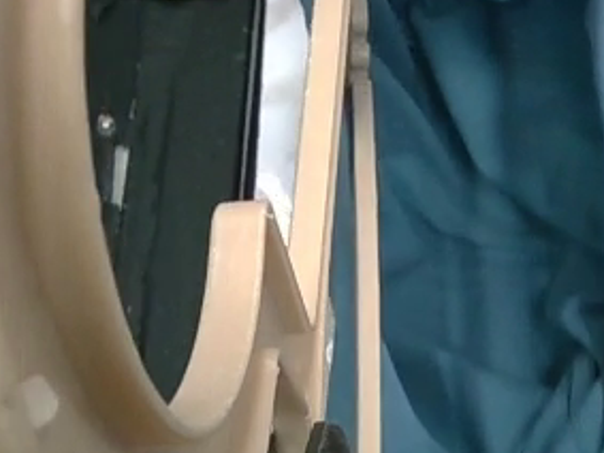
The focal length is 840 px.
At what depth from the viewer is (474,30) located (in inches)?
14.73

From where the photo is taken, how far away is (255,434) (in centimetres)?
9.9

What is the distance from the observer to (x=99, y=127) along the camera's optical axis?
478 mm

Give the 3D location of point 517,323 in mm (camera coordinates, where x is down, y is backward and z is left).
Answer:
(43, -366, -96)

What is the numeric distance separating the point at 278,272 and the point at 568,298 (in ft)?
0.890

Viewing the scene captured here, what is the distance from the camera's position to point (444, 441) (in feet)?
1.186

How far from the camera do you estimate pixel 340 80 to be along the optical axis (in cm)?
17.7

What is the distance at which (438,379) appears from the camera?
371 mm

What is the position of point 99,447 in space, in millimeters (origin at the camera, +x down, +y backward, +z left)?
(15, -57, 14)

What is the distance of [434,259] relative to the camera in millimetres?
398

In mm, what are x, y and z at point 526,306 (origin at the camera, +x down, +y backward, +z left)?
(36, -366, -99)

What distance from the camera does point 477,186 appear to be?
15.31 inches

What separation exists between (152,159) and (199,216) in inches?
1.81

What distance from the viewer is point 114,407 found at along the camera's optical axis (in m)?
0.059

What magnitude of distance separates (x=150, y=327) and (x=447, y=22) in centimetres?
20.3
